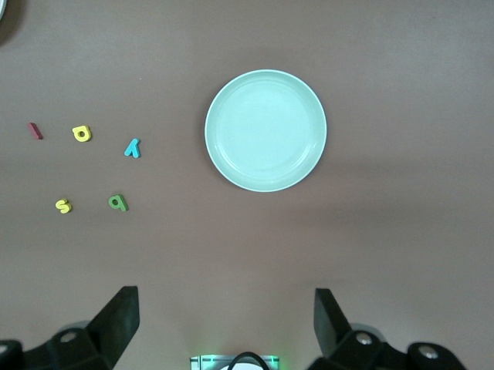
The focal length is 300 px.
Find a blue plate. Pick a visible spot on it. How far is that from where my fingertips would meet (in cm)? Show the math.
Where the fingertips would meet: pixel (229, 294), depth ≈ 16.4 cm
Blue plate: pixel (265, 131), depth ≈ 50.6 cm
Ahead = object depth − fingertip depth = 50.6 − 16.4 = 34.2 cm
Right of the fingertips ≈ 3.8 cm
Down from the fingertips ≈ -15.3 cm
Total distance = √(ahead² + right² + down²) = √(34.2² + 3.8² + (-15.3)²) = 37.7 cm
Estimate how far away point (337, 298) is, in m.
0.616
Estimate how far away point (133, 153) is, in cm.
51.1
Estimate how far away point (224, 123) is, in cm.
49.8
